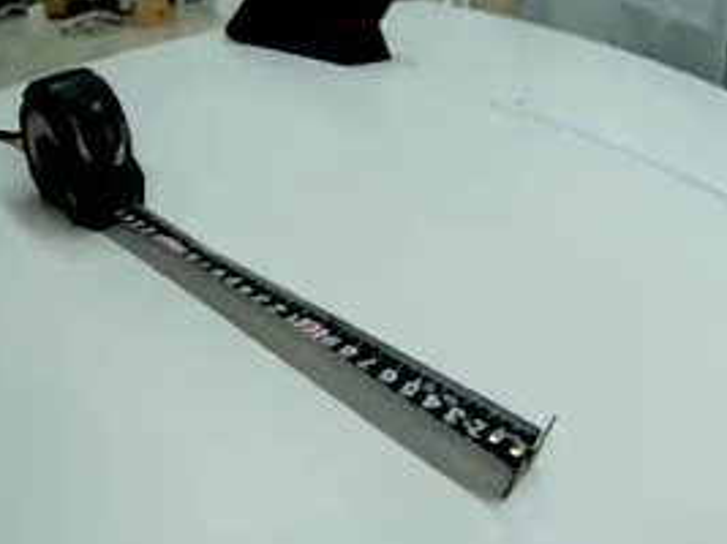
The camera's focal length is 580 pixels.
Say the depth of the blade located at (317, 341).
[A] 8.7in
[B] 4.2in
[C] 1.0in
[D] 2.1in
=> [A]
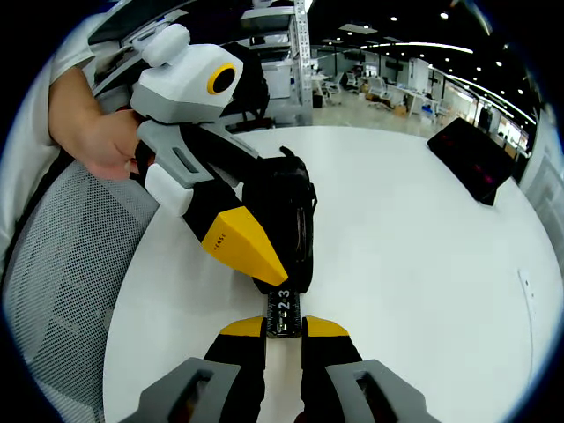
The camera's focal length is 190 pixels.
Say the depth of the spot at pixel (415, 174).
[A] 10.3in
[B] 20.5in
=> [A]
